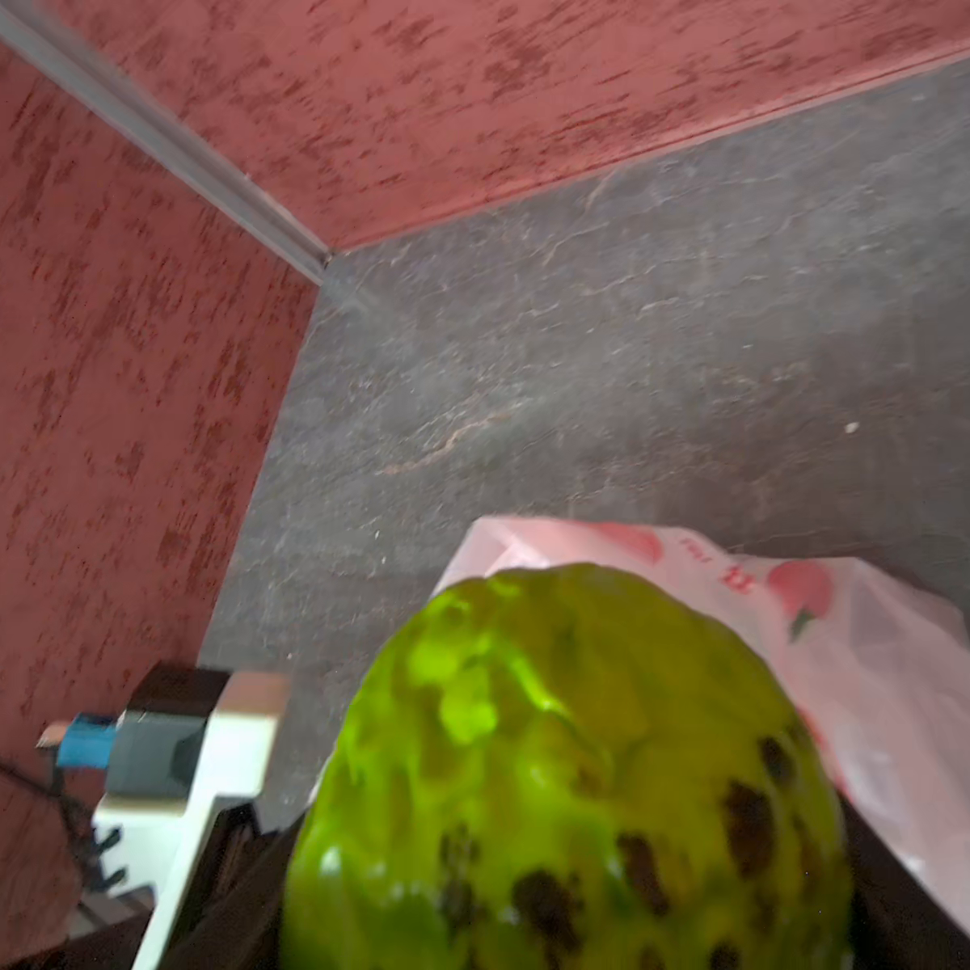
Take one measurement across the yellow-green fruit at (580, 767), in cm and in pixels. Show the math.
Physical span ≈ 6.0 cm
Endpoints: (326, 767), (819, 767)
Span in pixels = 819 - 326 = 493 px
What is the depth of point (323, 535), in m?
0.583
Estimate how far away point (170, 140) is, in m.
0.635
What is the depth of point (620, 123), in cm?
54.0
